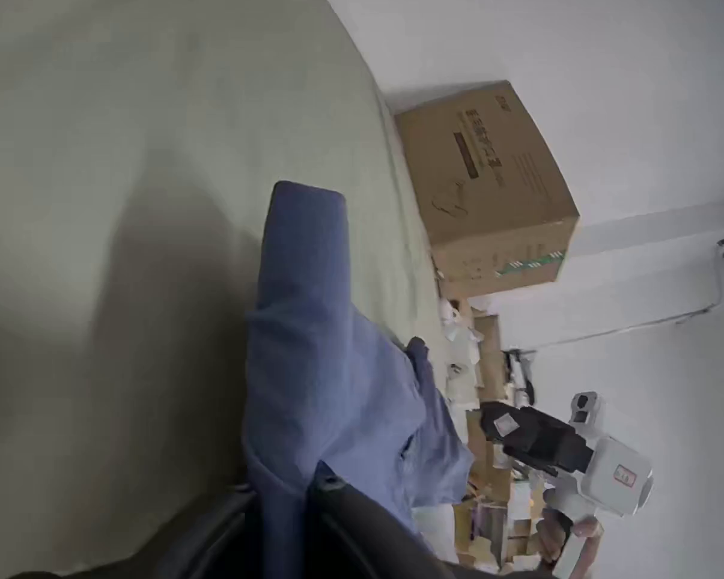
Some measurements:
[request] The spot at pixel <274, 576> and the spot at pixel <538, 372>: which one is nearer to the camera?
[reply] Closer: the spot at pixel <274, 576>
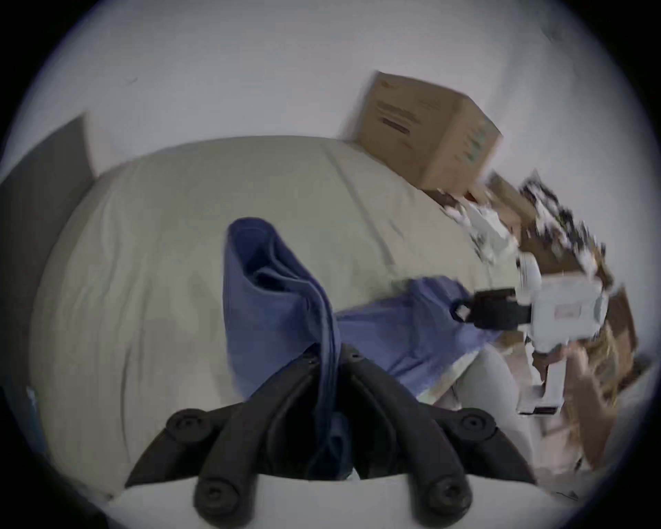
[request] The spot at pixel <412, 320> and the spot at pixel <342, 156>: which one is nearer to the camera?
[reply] Closer: the spot at pixel <412, 320>
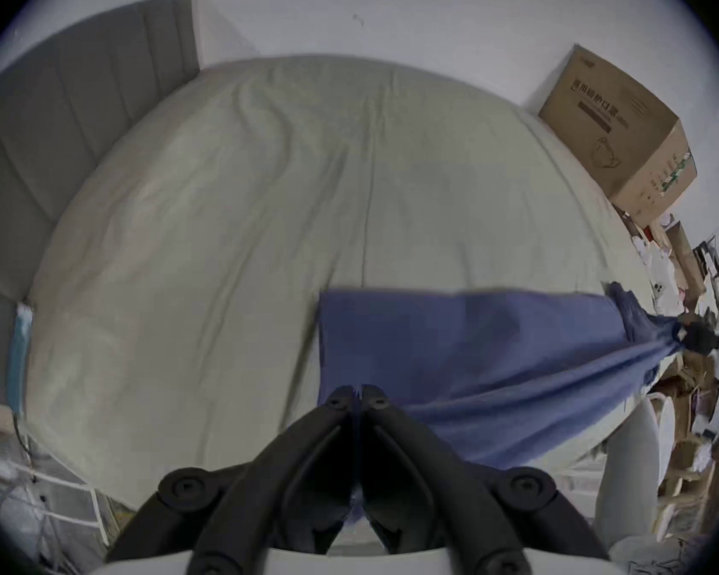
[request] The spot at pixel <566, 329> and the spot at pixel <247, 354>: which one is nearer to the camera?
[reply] Closer: the spot at pixel <247, 354>
